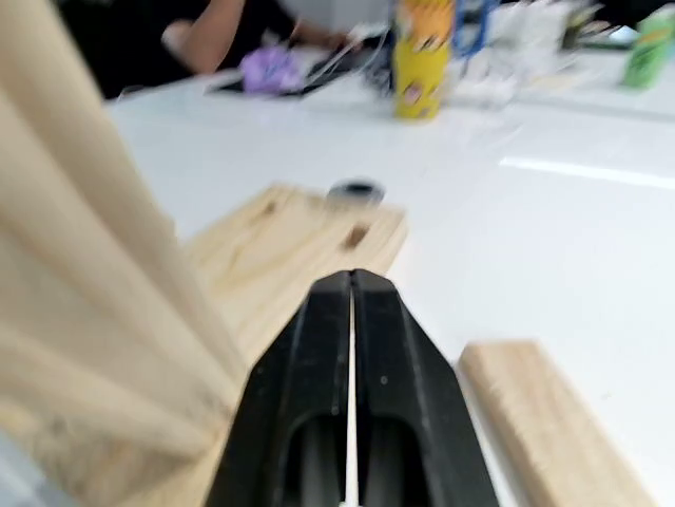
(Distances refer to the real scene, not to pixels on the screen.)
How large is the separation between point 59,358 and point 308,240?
0.17m

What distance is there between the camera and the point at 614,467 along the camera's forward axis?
0.12m

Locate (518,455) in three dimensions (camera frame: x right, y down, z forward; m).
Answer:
(0.072, 0.076, 0.131)

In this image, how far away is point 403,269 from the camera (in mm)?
236

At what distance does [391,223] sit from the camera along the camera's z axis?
0.814 ft

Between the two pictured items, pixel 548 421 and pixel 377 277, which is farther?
pixel 548 421

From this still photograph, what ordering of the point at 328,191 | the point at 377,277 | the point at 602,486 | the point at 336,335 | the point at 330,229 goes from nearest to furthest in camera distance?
the point at 336,335
the point at 377,277
the point at 602,486
the point at 330,229
the point at 328,191

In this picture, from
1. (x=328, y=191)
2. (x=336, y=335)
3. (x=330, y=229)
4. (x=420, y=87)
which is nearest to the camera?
(x=336, y=335)

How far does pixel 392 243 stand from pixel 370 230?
1.9cm

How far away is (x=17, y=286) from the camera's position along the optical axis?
6.6 centimetres

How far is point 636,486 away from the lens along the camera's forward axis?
0.375 ft

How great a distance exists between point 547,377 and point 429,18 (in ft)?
1.53

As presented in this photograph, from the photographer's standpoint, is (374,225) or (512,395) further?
(374,225)

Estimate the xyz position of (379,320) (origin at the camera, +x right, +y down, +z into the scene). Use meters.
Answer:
(0.008, 0.011, 0.069)

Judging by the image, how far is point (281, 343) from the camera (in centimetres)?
6.6

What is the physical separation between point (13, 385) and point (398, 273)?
0.658ft

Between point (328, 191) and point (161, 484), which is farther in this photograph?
point (328, 191)

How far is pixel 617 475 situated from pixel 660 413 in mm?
61

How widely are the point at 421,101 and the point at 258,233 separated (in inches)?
14.80

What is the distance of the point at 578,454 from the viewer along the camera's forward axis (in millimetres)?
124

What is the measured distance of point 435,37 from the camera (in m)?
0.43

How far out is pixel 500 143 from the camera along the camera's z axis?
0.42m

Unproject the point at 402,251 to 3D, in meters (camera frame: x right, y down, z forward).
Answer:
(0.047, -0.014, 0.252)
